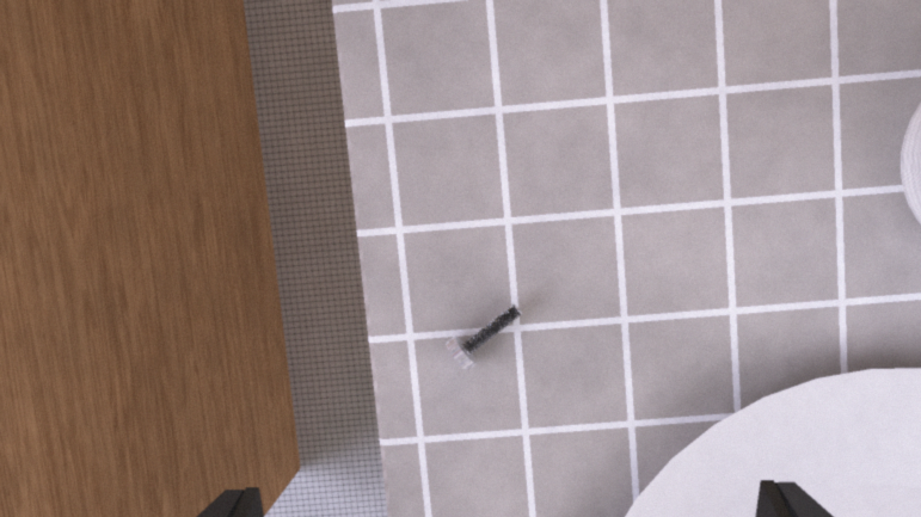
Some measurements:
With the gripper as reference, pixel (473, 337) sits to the left.
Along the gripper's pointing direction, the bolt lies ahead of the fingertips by 17.6 cm.
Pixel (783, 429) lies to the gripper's right.
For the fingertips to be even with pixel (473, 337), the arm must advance 17.8 cm.
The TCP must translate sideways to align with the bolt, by 1.0 cm left.
